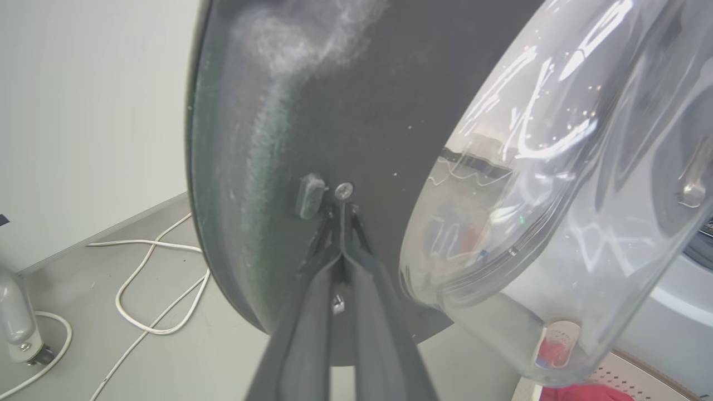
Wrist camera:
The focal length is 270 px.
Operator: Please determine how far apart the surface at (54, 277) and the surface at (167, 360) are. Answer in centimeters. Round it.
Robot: 43 centimeters
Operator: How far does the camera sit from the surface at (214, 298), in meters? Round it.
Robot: 0.62 meters
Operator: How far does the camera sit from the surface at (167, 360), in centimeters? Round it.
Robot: 52 centimeters
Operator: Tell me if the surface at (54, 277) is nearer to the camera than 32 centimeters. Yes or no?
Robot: No
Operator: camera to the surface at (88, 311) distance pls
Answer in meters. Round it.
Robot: 0.59 meters
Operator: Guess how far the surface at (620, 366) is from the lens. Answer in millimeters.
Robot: 421 millimeters
